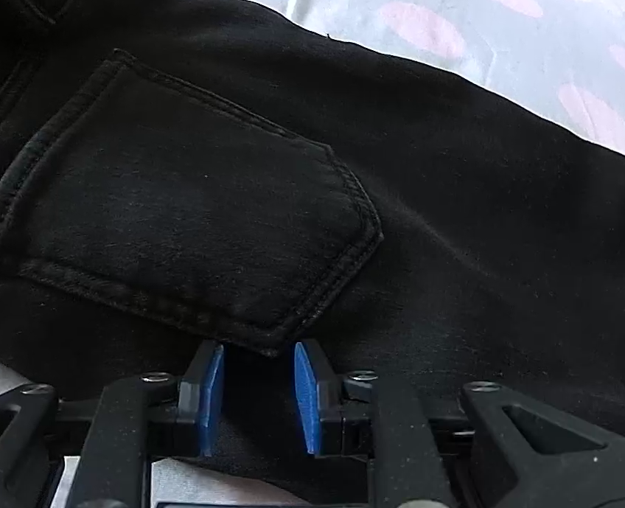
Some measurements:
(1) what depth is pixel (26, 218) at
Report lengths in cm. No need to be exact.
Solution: ~17 cm.
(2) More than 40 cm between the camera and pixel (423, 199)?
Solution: No.
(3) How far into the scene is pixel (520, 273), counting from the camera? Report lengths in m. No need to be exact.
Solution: ~0.24 m.
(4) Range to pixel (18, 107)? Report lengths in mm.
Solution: ~186 mm.
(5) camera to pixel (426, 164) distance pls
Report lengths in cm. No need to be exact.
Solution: ~25 cm.
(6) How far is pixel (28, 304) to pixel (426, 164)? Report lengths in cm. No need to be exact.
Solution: ~18 cm.
